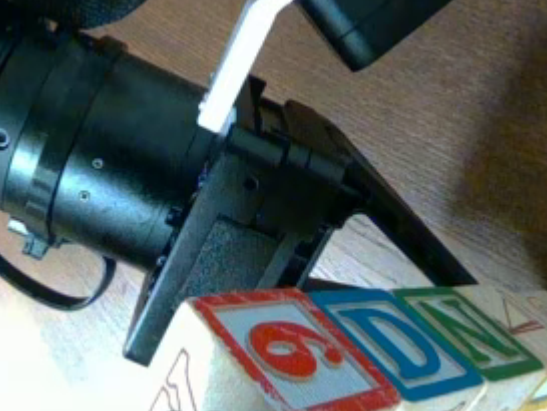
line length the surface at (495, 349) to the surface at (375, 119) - 5.4 inches
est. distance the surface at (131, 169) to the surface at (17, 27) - 1.9 inches
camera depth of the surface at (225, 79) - 6.1 inches
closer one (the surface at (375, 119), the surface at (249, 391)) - the surface at (249, 391)
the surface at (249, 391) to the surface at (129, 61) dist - 4.1 inches
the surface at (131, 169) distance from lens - 6.3 inches
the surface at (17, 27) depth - 6.3 inches
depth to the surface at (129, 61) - 6.7 inches
